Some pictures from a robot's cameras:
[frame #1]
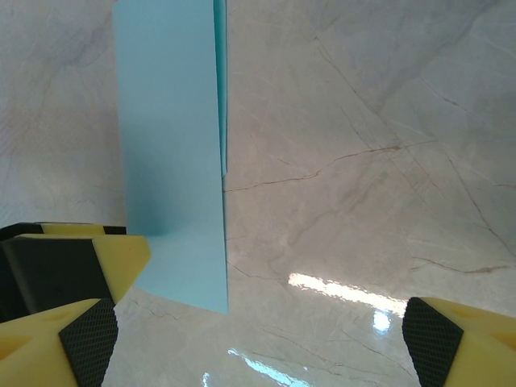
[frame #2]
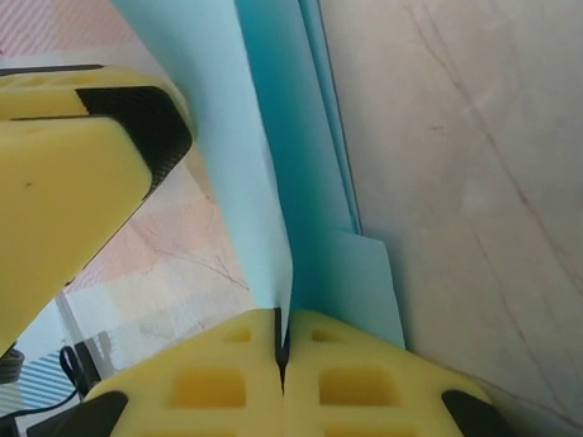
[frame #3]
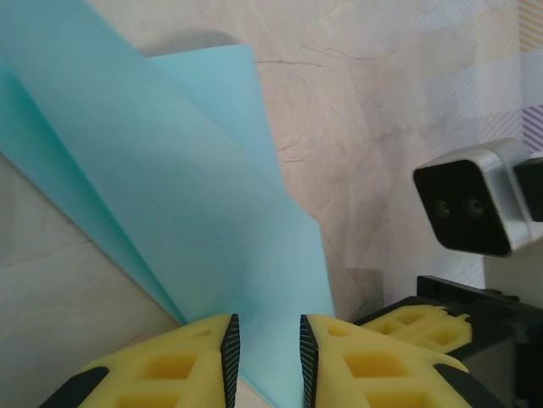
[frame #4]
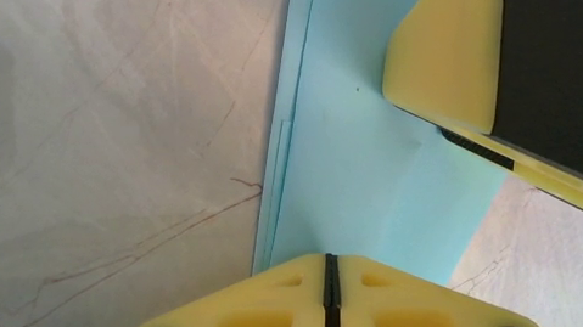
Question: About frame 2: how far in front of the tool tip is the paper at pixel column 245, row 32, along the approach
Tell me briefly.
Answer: 0.020 m along the approach axis.

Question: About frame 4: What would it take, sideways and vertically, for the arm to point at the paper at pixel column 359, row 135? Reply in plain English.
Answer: 0.006 m to the right and 0.018 m up to line up with the paper at pixel column 359, row 135.

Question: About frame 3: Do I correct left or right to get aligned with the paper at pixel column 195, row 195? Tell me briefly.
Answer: For the paper at pixel column 195, row 195, it's left.

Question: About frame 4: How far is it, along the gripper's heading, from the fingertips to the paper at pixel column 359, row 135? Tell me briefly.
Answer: Roughly 0.025 m ahead of the tips.

